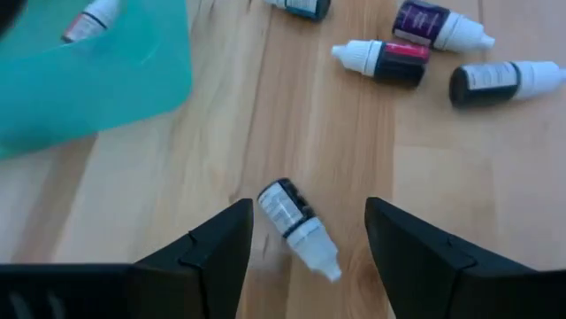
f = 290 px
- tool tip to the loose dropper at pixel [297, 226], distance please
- About 1.5cm.
